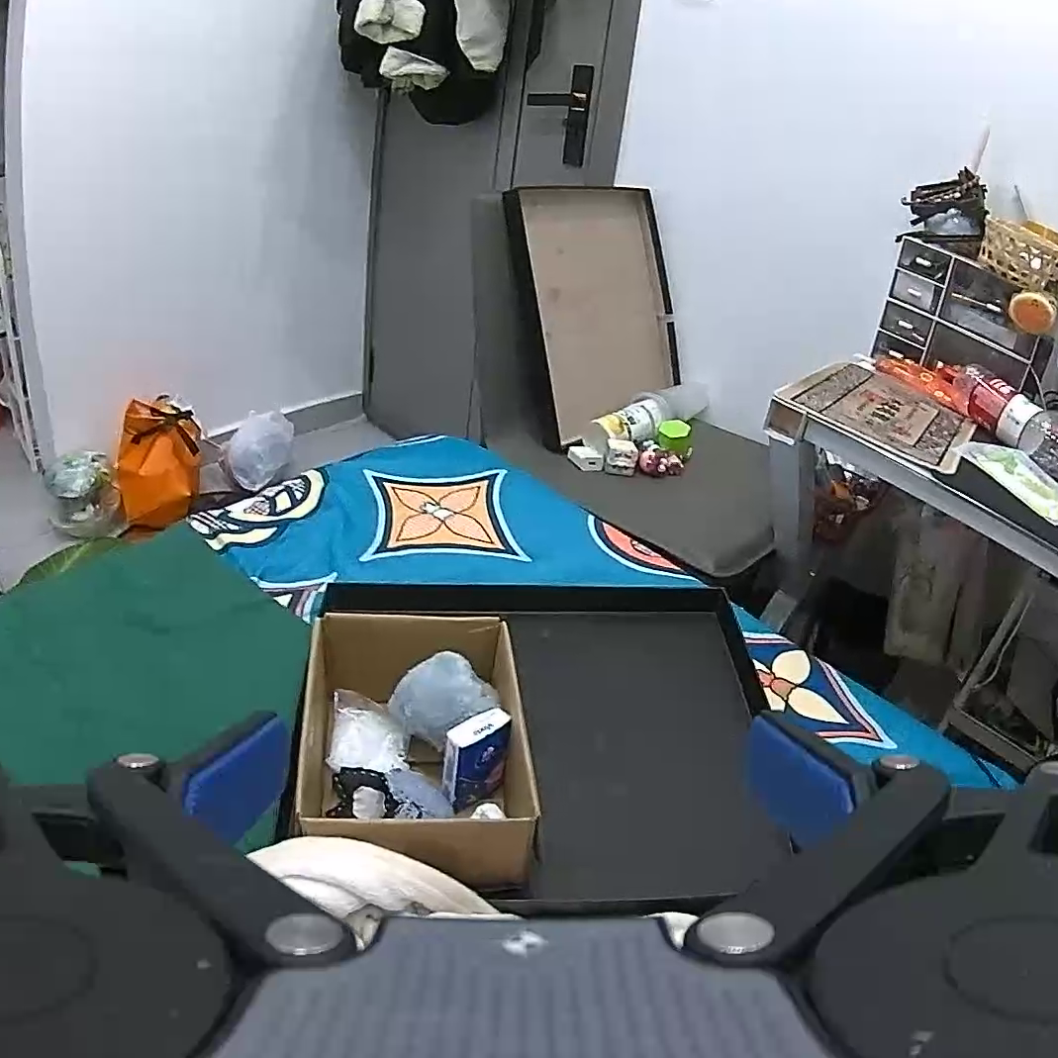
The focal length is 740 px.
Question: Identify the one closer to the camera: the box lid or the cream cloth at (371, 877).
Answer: the cream cloth

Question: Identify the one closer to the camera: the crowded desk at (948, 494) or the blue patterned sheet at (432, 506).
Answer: the crowded desk

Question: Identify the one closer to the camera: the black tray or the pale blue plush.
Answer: the pale blue plush

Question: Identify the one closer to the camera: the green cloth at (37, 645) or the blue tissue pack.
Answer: the blue tissue pack

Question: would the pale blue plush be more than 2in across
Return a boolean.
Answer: true

